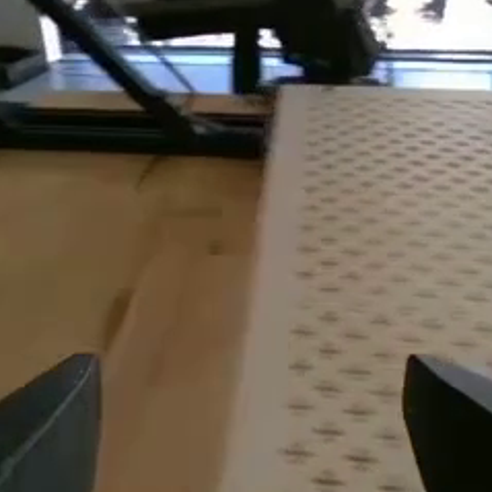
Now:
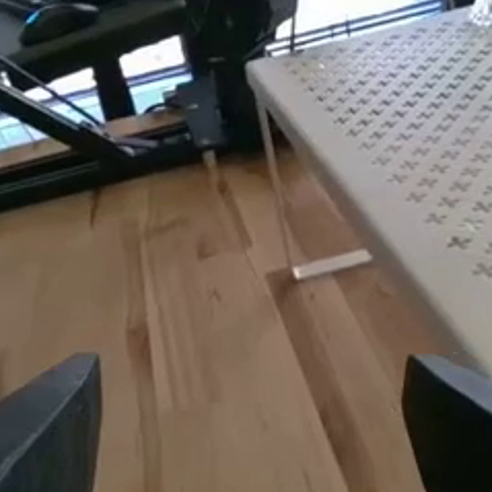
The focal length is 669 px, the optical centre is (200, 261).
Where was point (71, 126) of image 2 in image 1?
[148, 91]
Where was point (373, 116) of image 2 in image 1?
[342, 178]
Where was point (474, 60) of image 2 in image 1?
[479, 151]
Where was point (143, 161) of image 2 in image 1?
[207, 142]
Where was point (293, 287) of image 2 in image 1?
hidden
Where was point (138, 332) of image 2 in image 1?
[122, 302]
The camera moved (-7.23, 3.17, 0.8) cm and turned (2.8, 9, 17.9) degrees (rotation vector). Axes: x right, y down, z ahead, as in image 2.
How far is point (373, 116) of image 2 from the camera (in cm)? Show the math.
Same point in image 1: (342, 178)
Lens distortion: small
Without the rotation = (342, 178) rotated by (-2.8, -9, -17.9) degrees = (210, 189)
Parallax in x = 210 - 373 = -163 px
Pixels from centre = 210 - 200 = 10 px
Depth = (focal length * move right - pixels from centre * move ahead) / parallax = (669 * (-7.23) - 10 * 0.8) / (-163) = (-4836.87 - 8) / (-163) = -4844.87 / (-163) = 29.7 cm
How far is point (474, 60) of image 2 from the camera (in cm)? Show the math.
Same point in image 1: (479, 151)
Lens distortion: small
Without the rotation = (479, 151) rotated by (-2.8, -9, -17.9) degrees = (323, 128)
Parallax in x = 323 - 474 = -151 px
Pixels from centre = 323 - 200 = 123 px
Depth = (focal length * move right - pixels from centre * move ahead) / parallax = (669 * (-7.23) - 123 * 0.8) / (-151) = (-4836.87 - 98.4) / (-151) = -4935.27 / (-151) = 32.7 cm
